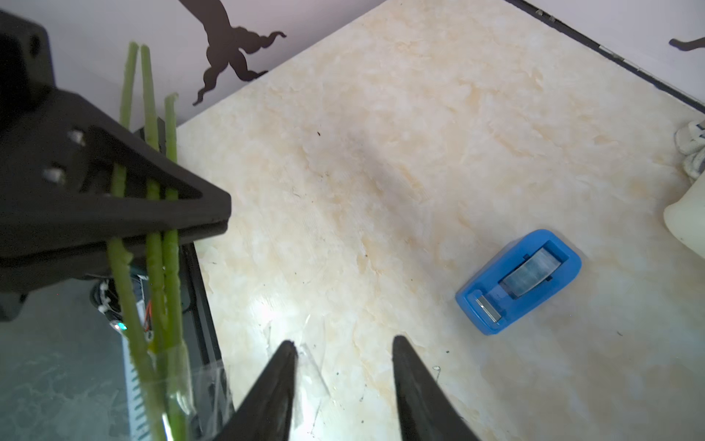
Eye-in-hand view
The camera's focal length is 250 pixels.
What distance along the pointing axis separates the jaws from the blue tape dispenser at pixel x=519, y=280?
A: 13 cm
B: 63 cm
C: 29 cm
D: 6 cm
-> A
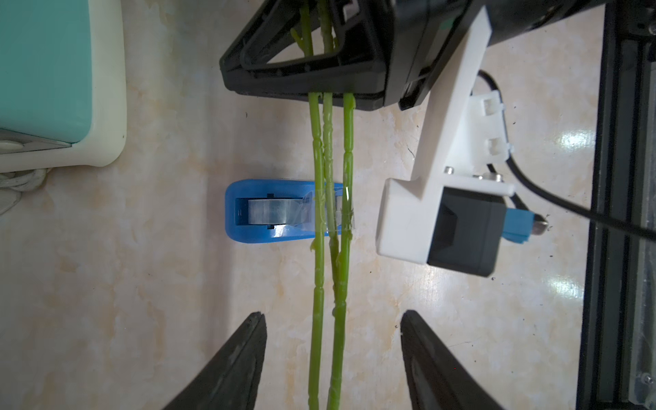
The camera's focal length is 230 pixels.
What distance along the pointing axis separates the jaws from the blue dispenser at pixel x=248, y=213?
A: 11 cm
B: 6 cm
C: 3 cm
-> A
